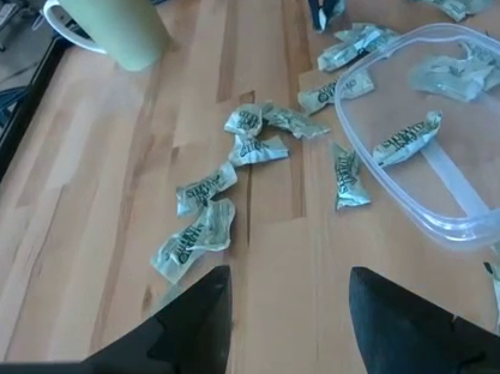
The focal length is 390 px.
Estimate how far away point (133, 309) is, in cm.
28.8
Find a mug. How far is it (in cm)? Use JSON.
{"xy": [121, 20], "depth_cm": 43.6}
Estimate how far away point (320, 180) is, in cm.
27.8
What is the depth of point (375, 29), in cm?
31.9
